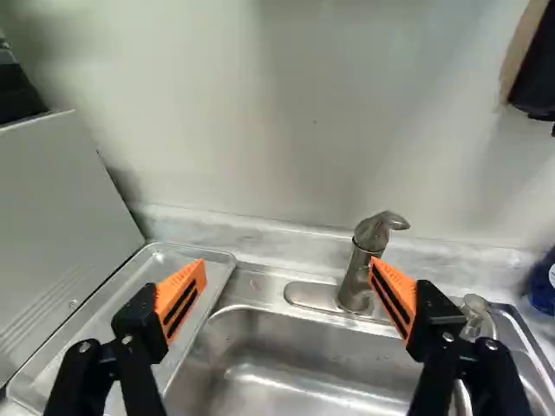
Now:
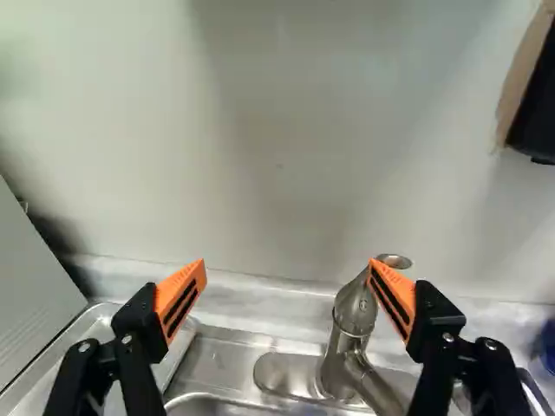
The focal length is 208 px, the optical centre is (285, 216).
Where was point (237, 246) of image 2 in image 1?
[271, 194]
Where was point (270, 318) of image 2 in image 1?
[295, 257]
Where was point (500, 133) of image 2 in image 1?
[503, 93]
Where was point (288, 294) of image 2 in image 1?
[312, 235]
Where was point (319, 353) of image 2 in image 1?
[336, 283]
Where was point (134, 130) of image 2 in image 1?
[194, 89]
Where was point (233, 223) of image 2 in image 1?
[270, 173]
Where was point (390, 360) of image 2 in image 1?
hidden
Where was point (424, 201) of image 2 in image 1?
[435, 153]
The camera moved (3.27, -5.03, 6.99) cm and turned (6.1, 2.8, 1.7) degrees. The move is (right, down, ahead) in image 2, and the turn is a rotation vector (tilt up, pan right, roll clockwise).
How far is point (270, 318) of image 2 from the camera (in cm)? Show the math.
Match in image 1: (295, 257)
Lens distortion: small
Corrected for the turn = (295, 257) rotated by (-6.1, -2.8, -1.7) degrees = (287, 280)
Shift in y = 280 - 318 = -38 px
Pixels from centre = 280 - 216 = 64 px
Depth = (focal length * move down - pixels from centre * move ahead) / shift = (208 * (-5.03) - 64 * 6.99) / (-38) = (-1046.24 - 447.36) / (-38) = -1493.6 / (-38) = 39.3 cm
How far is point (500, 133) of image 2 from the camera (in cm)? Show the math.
Match in image 1: (503, 93)
Lens distortion: too large to triangulate
Depth ≈ 21.4 cm
